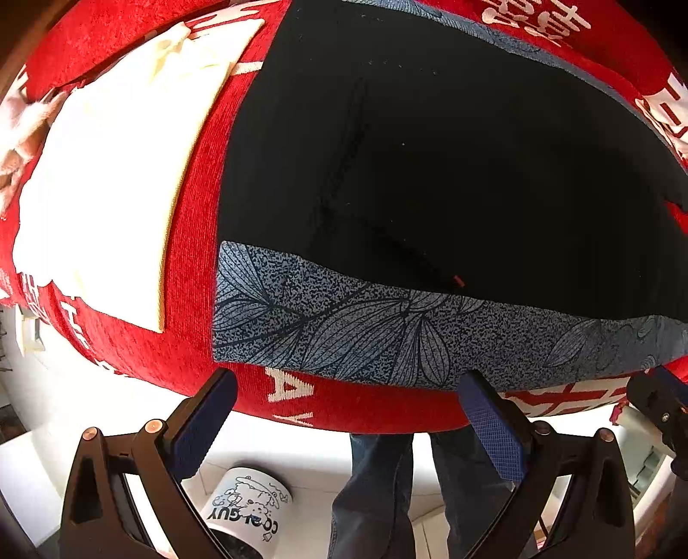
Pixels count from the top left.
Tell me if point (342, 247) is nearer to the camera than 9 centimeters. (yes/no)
No.
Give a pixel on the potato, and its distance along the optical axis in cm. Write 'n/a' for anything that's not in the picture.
n/a
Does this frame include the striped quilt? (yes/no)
No.
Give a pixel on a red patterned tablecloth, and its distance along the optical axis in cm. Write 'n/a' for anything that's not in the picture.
(189, 280), 17.5 centimeters
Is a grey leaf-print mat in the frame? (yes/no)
Yes.
